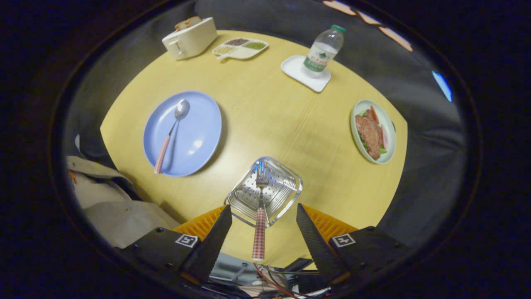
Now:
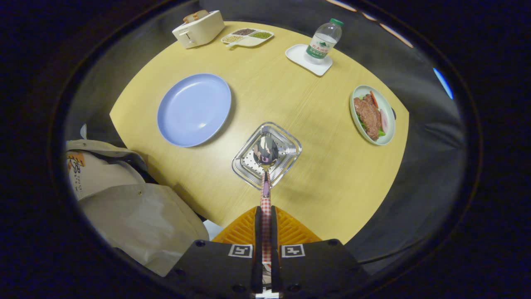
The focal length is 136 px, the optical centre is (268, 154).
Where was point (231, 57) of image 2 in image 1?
[222, 70]
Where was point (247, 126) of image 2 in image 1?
[241, 154]
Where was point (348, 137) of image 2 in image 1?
[349, 159]
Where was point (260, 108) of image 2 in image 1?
[254, 131]
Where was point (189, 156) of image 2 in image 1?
[180, 185]
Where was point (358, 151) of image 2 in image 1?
[359, 172]
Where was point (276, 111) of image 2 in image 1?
[272, 135]
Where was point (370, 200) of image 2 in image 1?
[371, 218]
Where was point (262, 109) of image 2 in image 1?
[257, 133]
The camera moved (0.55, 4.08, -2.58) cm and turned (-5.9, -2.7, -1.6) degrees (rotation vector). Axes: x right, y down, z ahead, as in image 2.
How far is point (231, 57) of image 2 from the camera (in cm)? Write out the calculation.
Match in image 1: (222, 70)
Lens distortion: too large to triangulate
Estimated depth ≈ 29.4 cm
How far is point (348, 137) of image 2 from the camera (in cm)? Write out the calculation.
Match in image 1: (349, 159)
Lens distortion: too large to triangulate
Estimated depth ≈ 31.6 cm
